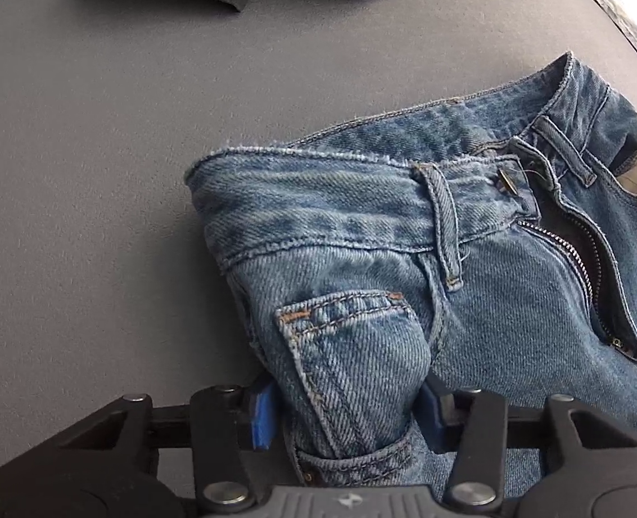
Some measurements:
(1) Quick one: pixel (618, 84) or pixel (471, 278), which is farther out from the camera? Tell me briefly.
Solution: I think pixel (618, 84).
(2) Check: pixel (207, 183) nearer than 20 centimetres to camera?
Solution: Yes
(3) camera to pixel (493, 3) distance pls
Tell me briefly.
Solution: 30.7 centimetres, roughly.
